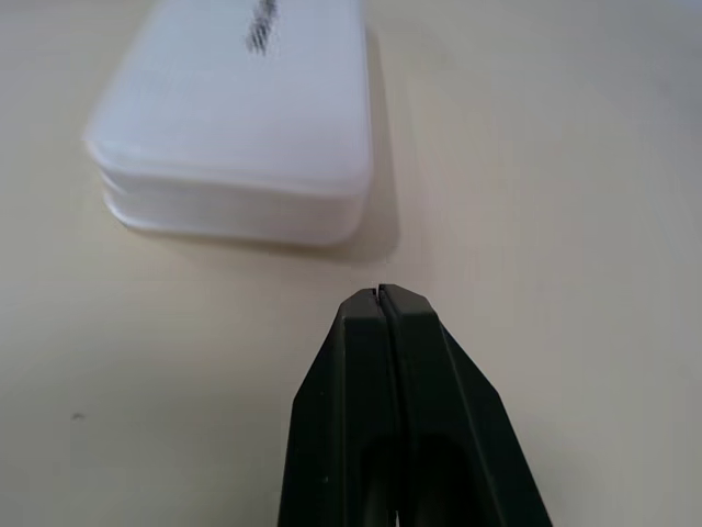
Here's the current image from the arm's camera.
Tell me: the point at (104, 157) or the point at (340, 253), which is nearer the camera?

The point at (104, 157).

